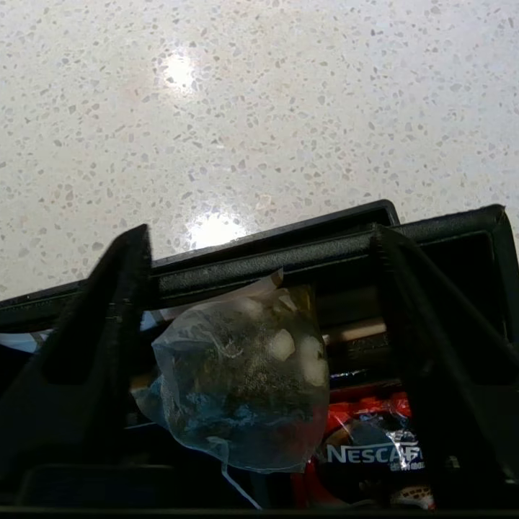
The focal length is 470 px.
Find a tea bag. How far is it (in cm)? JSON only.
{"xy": [241, 382], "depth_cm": 11.4}
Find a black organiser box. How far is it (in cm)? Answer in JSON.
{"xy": [263, 266], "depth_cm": 12.8}
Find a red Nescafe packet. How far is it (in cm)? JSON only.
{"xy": [372, 446], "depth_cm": 15.6}
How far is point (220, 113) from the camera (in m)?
0.241
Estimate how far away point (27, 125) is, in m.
0.241
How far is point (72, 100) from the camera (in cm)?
24.3
